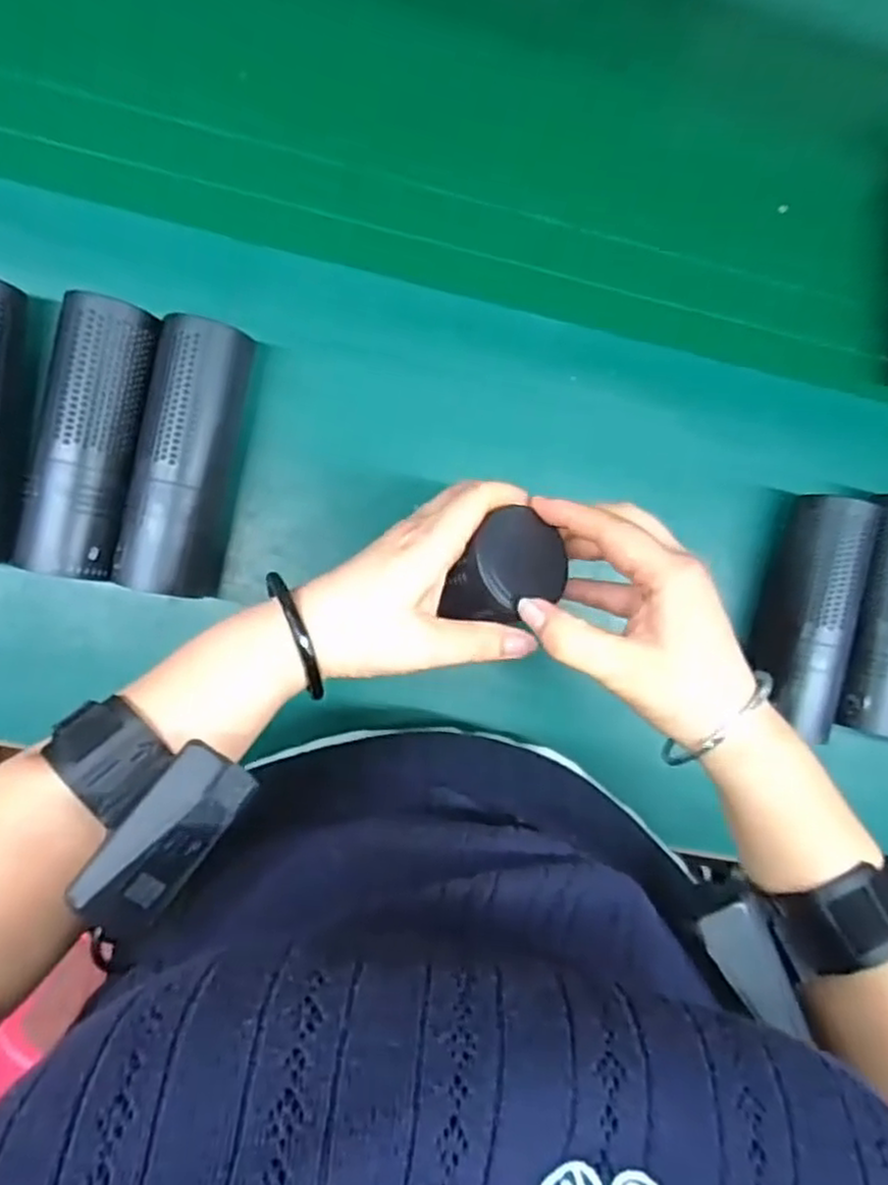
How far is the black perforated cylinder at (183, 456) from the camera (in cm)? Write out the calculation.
Endpoints: (215, 320), (159, 593)
Actual size ≈ 17.2 cm
Size in the image = √((215 - 159)² + (593 - 320)²) = 279 px
Focal length ≈ 750 px
Distance from the camera = focal length × actual size / size in the image = 750 × 17.2 / 279 = 46.2 cm
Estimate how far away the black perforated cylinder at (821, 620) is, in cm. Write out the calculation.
Endpoints: (865, 498), (812, 745)
Actual size ≈ 17.1 cm
Size in the image = √((865 - 812)² + (745 - 498)²) = 253 px
Distance from the camera = focal length × actual size / size in the image = 750 × 17.1 / 253 = 50.7 cm
